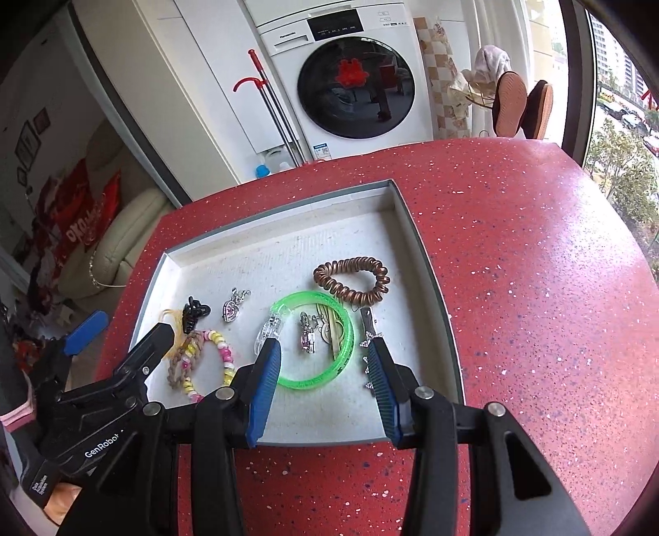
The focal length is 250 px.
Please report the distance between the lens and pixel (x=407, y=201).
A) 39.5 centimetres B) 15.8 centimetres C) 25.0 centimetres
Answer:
C)
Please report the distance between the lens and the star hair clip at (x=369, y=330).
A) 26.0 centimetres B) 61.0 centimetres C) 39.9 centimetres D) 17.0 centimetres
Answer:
D)
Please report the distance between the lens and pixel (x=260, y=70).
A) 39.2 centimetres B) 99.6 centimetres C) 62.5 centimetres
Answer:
C)
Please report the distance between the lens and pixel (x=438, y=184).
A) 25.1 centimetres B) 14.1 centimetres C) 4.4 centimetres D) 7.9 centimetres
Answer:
A)
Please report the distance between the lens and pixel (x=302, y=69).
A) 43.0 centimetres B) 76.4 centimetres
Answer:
B)
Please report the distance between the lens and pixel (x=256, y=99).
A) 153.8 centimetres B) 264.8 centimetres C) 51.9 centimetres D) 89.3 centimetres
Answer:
D)
